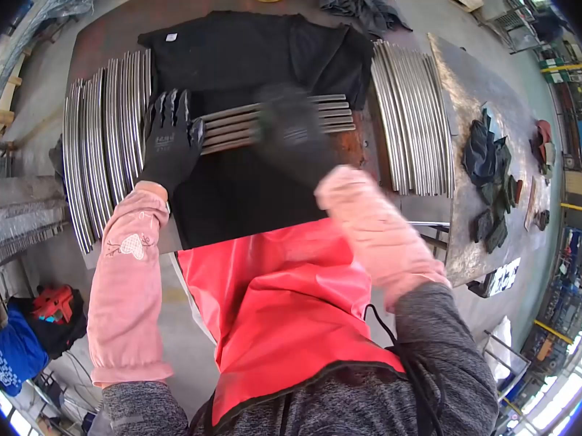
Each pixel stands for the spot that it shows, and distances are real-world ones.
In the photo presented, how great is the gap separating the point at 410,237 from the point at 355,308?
0.876 feet

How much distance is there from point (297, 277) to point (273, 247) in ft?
0.38

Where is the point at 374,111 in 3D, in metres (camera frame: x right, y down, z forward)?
(0.166, -0.214, 0.389)

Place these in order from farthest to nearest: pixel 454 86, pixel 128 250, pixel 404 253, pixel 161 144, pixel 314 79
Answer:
pixel 454 86
pixel 314 79
pixel 161 144
pixel 404 253
pixel 128 250

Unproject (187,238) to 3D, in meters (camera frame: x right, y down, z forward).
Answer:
(-0.185, 0.036, 0.371)

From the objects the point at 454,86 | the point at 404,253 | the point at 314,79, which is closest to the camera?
the point at 404,253

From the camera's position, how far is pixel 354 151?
0.39 metres

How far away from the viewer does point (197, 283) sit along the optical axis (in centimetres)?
43.2

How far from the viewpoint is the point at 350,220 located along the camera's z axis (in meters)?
0.31

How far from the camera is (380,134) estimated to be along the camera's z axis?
397mm

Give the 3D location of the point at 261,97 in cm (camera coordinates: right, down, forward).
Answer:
(-4.6, -19.3, 32.0)

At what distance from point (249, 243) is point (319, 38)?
479 millimetres

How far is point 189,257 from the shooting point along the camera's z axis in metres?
0.45

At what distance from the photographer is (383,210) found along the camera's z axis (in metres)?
0.30

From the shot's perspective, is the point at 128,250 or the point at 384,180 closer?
the point at 128,250

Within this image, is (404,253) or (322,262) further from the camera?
(322,262)

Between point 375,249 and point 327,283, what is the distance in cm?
16.7

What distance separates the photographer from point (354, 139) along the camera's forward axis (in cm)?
39.1

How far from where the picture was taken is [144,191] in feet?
0.84

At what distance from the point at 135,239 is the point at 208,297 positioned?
0.24 metres

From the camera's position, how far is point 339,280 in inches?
16.97

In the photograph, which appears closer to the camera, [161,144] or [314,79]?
[161,144]

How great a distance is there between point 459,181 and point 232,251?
0.58 meters
